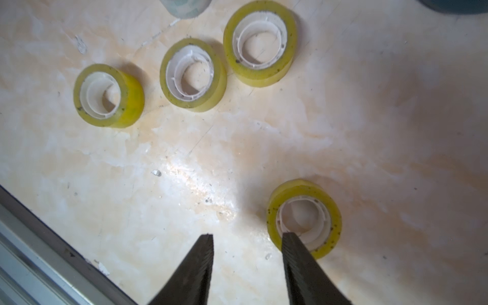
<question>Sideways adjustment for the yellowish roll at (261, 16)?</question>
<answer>11 mm right</answer>
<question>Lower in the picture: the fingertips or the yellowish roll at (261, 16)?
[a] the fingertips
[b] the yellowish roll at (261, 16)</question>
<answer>[a]</answer>
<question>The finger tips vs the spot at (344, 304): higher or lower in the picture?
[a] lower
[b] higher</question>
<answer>[b]</answer>
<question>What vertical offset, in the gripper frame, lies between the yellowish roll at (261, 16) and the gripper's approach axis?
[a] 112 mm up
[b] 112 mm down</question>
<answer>[a]</answer>
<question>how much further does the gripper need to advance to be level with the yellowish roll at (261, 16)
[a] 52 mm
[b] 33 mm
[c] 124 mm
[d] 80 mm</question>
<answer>[d]</answer>
